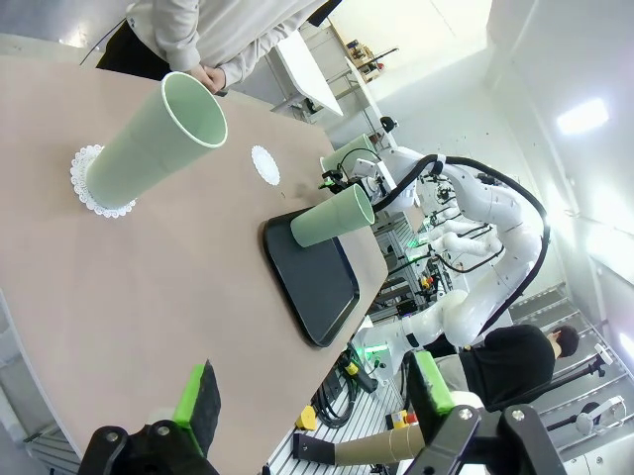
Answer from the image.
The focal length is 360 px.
<question>what is distance of the surface at 242,386 to the camera</question>
<answer>44.8 centimetres.</answer>
<question>is the surface at 567,163 closer than 150 centimetres to the camera</question>
<answer>No.</answer>
<question>Say the depth of the scalloped coaster seen at 81,176.</question>
<answer>33.6 centimetres.</answer>
<question>camera distance: the surface at 339,139 less than the tray seen at 321,287?</question>
<answer>No.</answer>
